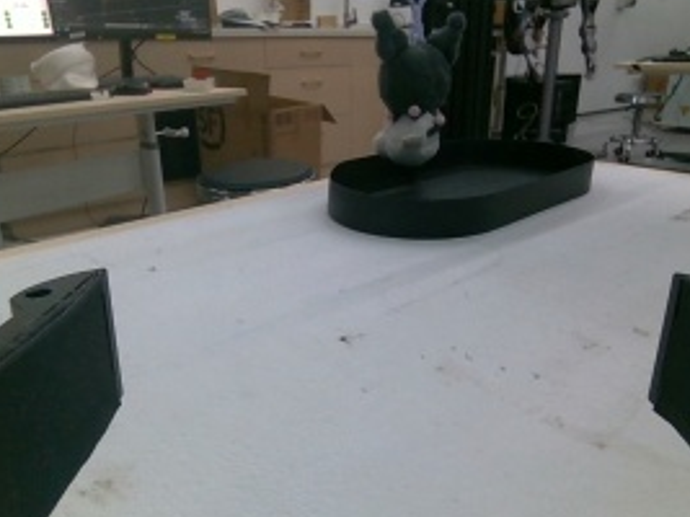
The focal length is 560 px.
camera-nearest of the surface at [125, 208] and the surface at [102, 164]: surface at [102, 164]
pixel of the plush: [414, 86]
